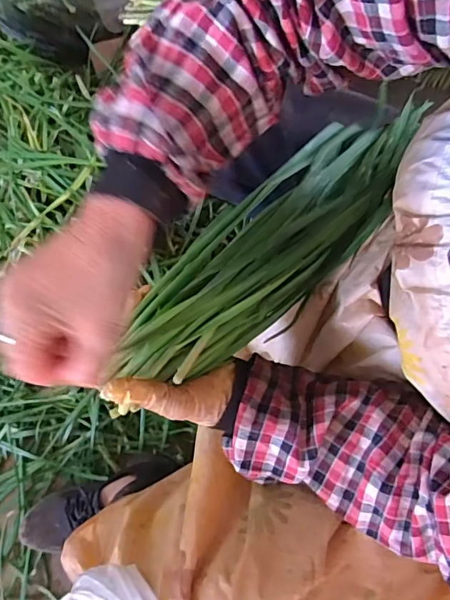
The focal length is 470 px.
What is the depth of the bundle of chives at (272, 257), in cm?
41.9
